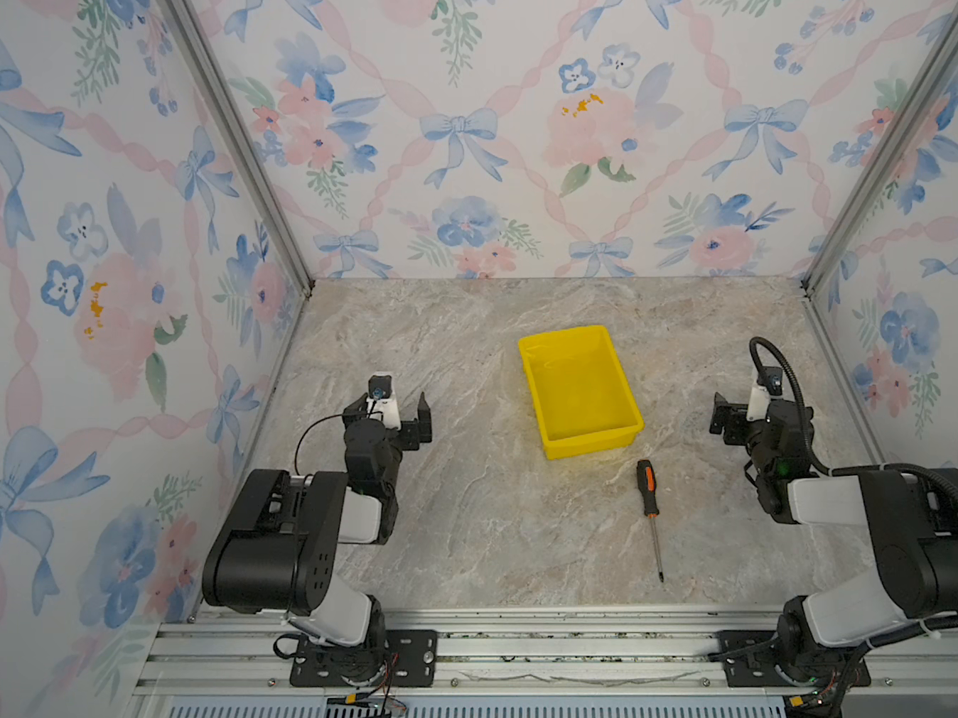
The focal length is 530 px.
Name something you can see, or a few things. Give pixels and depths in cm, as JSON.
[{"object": "aluminium base rail", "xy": [491, 672], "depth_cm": 75.1}]
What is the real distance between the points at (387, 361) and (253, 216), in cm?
39.2
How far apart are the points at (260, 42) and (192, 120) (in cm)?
17.1
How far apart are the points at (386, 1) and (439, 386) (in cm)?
65.9
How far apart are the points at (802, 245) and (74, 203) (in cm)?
128.2
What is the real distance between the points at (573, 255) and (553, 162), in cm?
23.9
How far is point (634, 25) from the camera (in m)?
0.840
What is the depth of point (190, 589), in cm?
86.0
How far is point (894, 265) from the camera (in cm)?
101.0
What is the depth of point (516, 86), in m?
0.920
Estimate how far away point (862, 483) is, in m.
0.522
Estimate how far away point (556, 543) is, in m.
0.861
